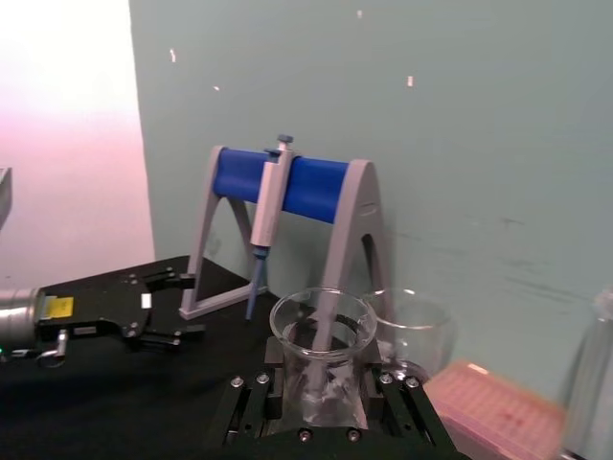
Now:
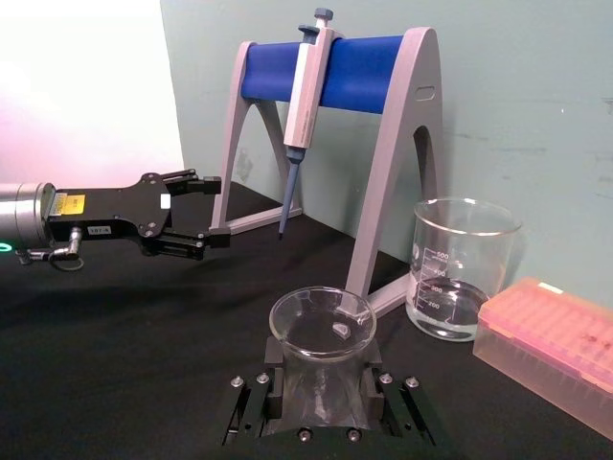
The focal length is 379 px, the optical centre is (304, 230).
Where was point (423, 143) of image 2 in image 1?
[369, 244]
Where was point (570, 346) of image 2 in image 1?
[490, 424]
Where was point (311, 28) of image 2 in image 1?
[275, 151]
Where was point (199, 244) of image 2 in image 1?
[176, 342]
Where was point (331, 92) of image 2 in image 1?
[292, 201]
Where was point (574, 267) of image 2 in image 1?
[496, 350]
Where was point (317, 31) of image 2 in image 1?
[279, 153]
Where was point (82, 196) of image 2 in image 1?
[71, 299]
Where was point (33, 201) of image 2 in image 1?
[26, 307]
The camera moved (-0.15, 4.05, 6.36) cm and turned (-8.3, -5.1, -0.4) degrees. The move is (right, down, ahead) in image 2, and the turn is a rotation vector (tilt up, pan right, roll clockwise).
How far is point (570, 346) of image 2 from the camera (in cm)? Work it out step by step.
Same point in image 1: (490, 424)
Lens distortion: small
Without the rotation = (490, 424) rotated by (8.3, 5.1, 0.4) degrees = (519, 368)
Shift in x = 519 - 570 = -51 px
Pixels from centre = 519 - 304 = 215 px
Depth = (focal length · move right - pixels from centre · move ahead) / shift = (379 · (-0.15) - 215 · 6.36) / (-51) = (-56.85 - 1367.4) / (-51) = -1424.25 / (-51) = 27.9 cm
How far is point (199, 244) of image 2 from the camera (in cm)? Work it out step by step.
Same point in image 1: (176, 342)
Lens distortion: small
Without the rotation = (176, 342) rotated by (8.3, 5.1, 0.4) degrees = (215, 282)
Shift in y = 282 - 244 = 38 px
Pixels from centre = 282 - 230 = 52 px
Depth = (focal length · move down - pixels from centre · move ahead) / shift = (379 · 4.05 - 52 · 6.36) / 38 = (1534.95 - 330.72) / 38 = 1204.23 / 38 = 31.7 cm
